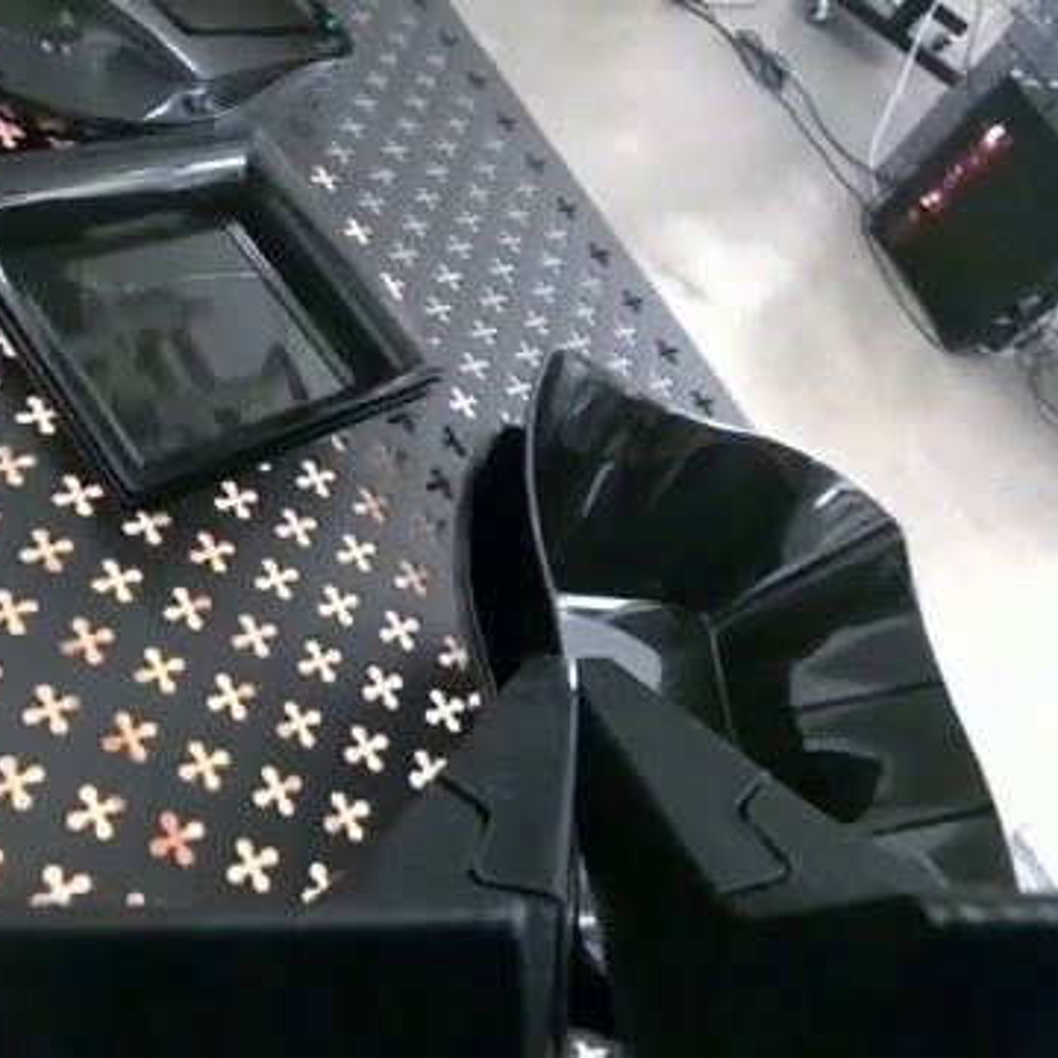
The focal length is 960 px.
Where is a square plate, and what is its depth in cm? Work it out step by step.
Position in the image: (166, 327)
Opposite edges: (83, 147), (282, 448)
Apparent size = sqrt((282 - 83)^2 + (448 - 147)^2) = 361 px
Actual size ≈ 6.4 cm
Distance from the camera = focal length * actual size / apparent size = 960 * 6.4 / 361 = 17.0 cm
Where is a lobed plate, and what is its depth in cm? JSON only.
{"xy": [768, 662], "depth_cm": 17.8}
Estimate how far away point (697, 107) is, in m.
2.45
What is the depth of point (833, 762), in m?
0.16
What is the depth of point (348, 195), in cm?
21.5
